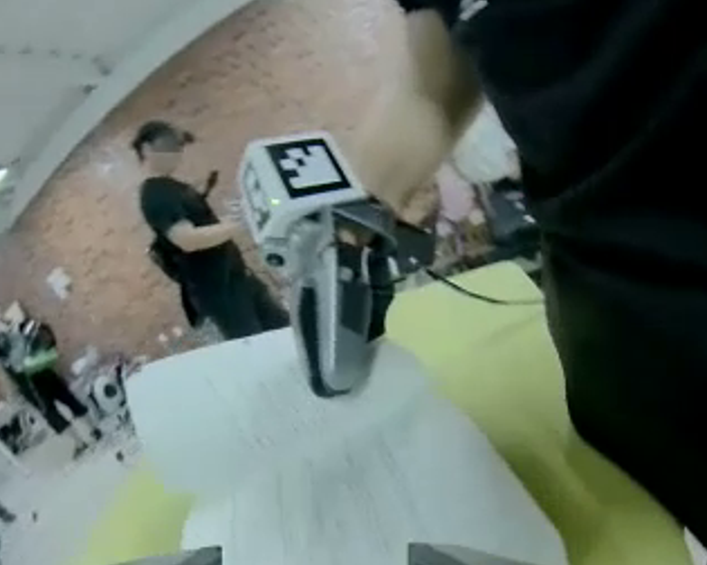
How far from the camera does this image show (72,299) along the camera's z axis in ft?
10.318

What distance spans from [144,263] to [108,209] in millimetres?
612

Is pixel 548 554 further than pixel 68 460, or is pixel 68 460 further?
pixel 68 460

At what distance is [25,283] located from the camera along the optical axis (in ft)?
10.240

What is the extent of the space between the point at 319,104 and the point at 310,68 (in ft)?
0.851

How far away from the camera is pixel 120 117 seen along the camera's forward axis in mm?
2475

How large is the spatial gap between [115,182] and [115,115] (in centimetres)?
58.1

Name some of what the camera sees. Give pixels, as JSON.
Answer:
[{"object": "white pages", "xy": [333, 501]}]

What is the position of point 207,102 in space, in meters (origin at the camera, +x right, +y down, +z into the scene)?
(-1.045, -1.415, 2.427)

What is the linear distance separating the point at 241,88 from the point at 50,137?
1939 mm

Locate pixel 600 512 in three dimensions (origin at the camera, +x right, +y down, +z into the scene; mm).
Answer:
(177, 144, 171)

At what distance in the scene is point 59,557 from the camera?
107.0cm

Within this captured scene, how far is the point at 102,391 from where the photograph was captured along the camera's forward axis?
2.765m

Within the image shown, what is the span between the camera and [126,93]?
2.400 metres

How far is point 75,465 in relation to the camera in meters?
2.006

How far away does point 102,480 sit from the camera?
1.672 metres
